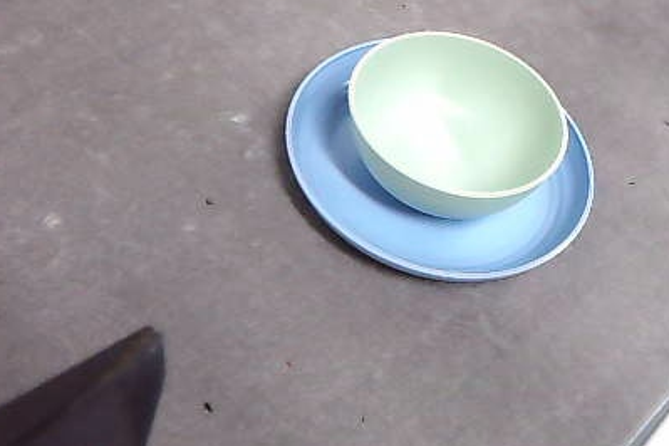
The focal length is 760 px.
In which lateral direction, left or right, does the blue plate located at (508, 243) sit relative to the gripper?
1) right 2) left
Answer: 1
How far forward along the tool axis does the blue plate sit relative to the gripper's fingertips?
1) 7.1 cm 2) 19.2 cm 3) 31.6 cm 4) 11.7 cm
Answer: 3
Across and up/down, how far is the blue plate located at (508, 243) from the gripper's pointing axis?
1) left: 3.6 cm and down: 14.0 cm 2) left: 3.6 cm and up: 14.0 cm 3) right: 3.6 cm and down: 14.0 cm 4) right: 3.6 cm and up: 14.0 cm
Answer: 3
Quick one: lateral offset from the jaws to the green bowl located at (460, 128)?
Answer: Right: 0.7 cm
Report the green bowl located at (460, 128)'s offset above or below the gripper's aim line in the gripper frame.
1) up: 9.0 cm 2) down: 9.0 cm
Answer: 2
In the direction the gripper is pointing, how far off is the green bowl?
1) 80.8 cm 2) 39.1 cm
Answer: 2
